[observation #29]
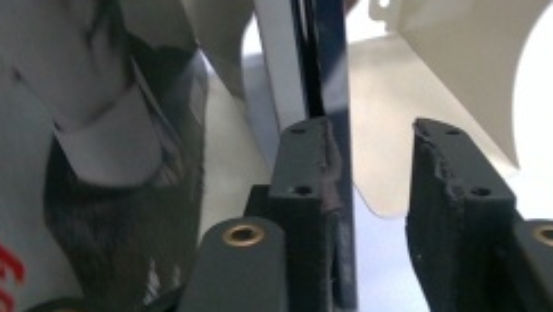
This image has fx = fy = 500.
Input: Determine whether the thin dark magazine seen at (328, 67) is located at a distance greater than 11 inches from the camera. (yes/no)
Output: no
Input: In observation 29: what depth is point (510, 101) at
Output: 9.4 inches
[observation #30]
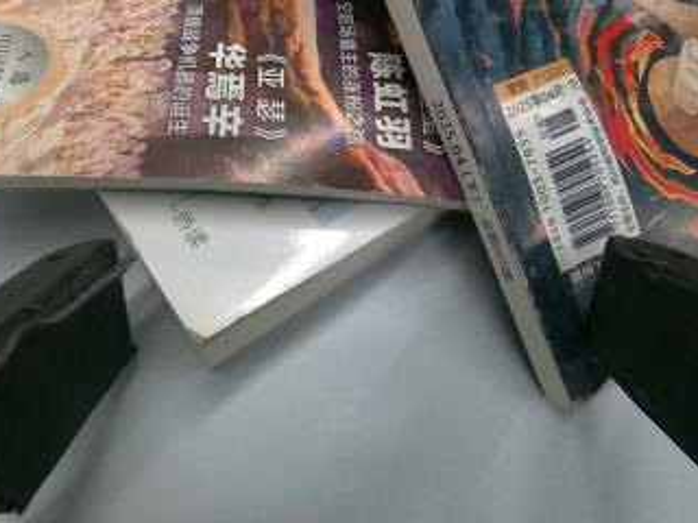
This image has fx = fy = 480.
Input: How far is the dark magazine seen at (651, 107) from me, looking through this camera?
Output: 4.1 inches
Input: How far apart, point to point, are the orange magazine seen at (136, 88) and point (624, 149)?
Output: 4.0 inches
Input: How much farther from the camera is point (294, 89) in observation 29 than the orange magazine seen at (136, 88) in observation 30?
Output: 1.6 inches
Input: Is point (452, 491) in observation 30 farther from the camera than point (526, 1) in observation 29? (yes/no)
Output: no
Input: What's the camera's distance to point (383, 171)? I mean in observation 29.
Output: 9.9 inches
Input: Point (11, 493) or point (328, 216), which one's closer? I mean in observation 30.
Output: point (11, 493)
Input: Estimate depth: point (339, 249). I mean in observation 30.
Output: 3.5 inches
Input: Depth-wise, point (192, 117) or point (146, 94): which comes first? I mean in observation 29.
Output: point (146, 94)
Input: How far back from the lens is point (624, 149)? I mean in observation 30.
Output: 4.0 inches
